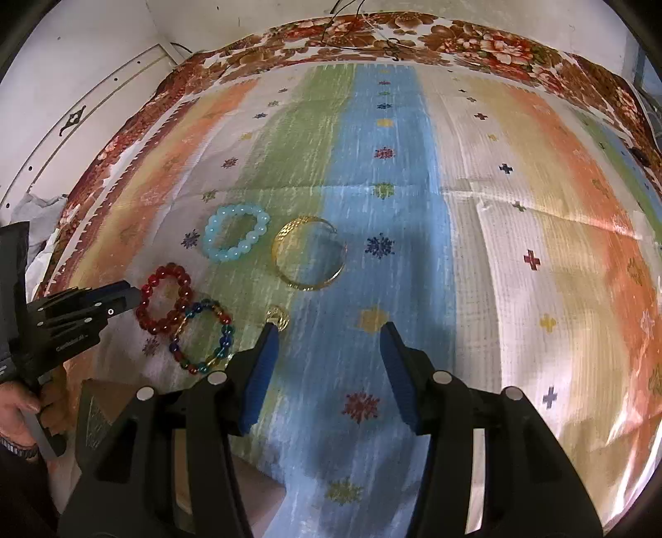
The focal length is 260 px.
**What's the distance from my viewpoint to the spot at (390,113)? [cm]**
29.0 centimeters

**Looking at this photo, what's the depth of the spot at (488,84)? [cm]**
33.4 centimeters

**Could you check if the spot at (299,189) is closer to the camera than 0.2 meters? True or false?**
False

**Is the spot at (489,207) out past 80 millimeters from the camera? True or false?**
True

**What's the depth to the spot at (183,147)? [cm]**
34.6 centimeters

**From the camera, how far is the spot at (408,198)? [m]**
0.213 meters

